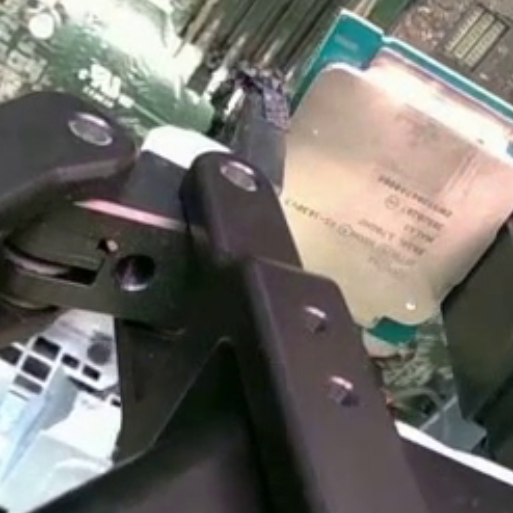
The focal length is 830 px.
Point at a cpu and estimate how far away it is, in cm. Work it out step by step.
Pixel: (408, 208)
Endpoints: (289, 120), (486, 248)
Size in the image = √((486 - 289)² + (248 - 120)²) = 235 px
True size ≈ 4.4 cm
Depth = focal length × true size / size in the image = 830 × 4.4 / 235 = 15.5 cm
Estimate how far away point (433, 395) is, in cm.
35.2
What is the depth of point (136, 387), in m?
0.109
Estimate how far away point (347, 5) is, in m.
0.271
